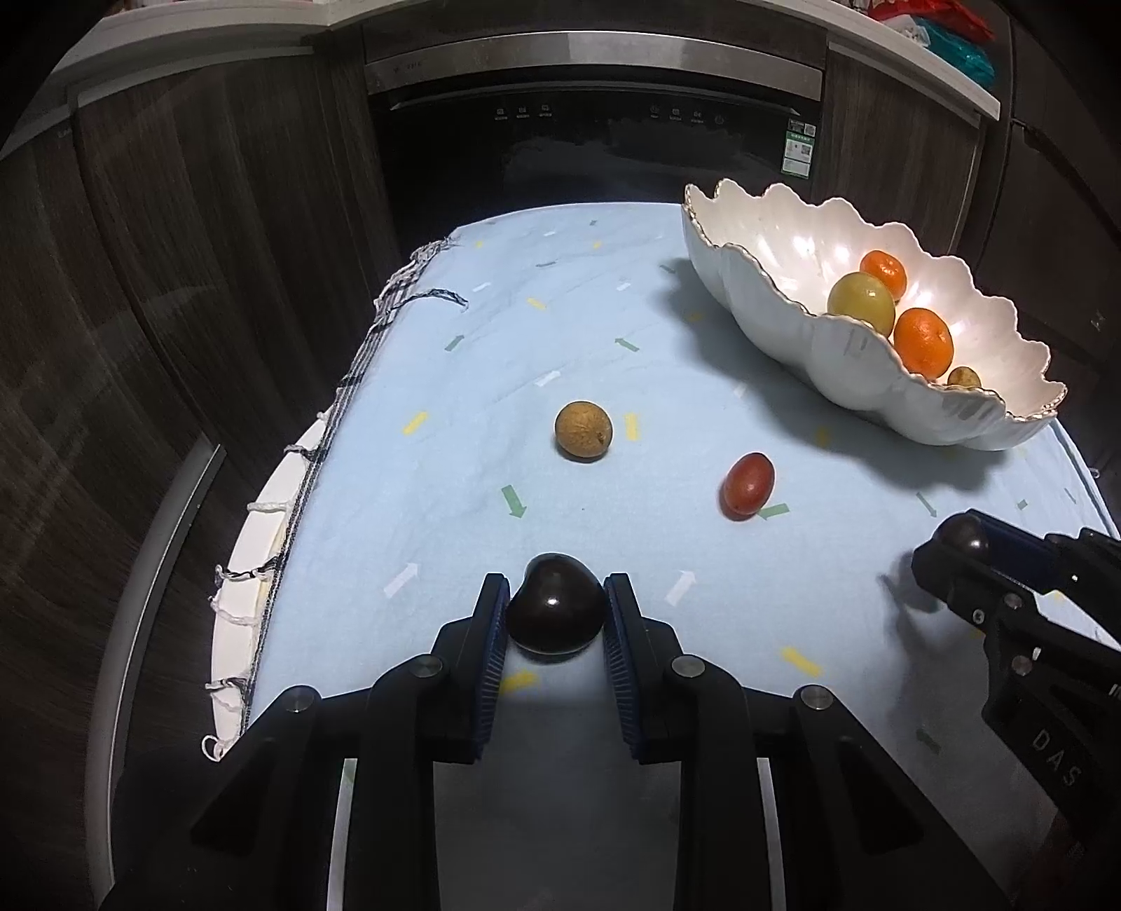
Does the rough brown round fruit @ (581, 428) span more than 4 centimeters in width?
No.
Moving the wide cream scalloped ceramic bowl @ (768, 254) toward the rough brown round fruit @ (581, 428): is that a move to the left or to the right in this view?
Left.
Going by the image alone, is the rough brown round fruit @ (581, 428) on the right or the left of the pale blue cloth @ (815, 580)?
Left.
